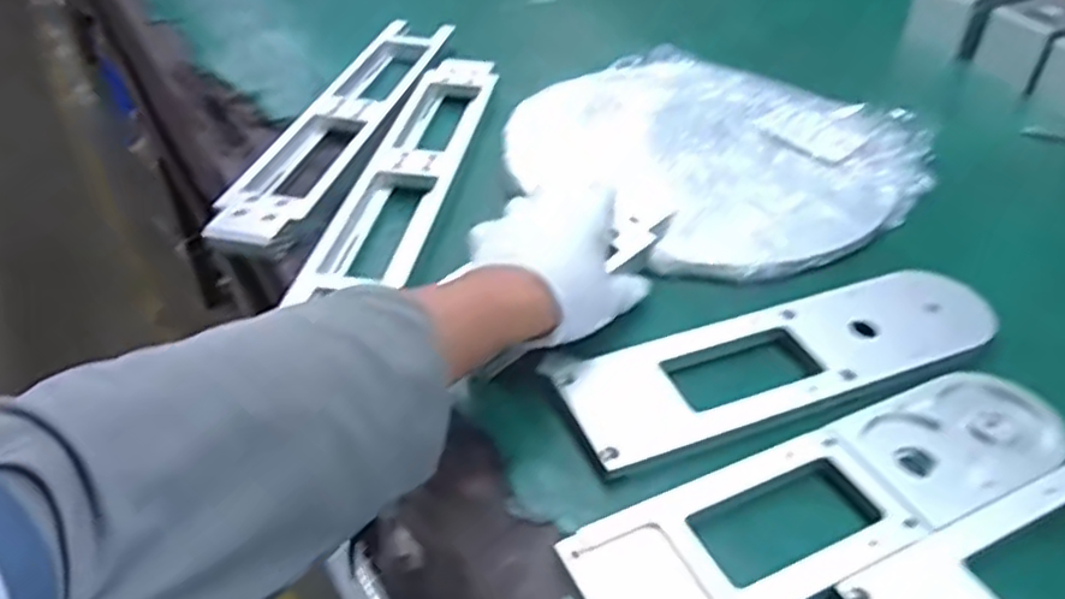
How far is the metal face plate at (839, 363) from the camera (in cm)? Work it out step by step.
Edges: (570, 416), (996, 315)
Real span: about 28.2 cm
Apparent span = sqrt((996 - 570)^2 + (416 - 315)^2) = 438 px
Focal length: about 790 px
Distance = focal length * real span / apparent span = 790 * 28.2 / 438 = 50.9 cm
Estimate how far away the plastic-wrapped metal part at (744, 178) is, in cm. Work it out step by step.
Edges: (510, 118), (901, 224)
Real span: about 36.2 cm
Apparent span = sqrt((901 - 510)^2 + (224 - 118)^2) = 405 px
Distance = focal length * real span / apparent span = 790 * 36.2 / 405 = 70.6 cm
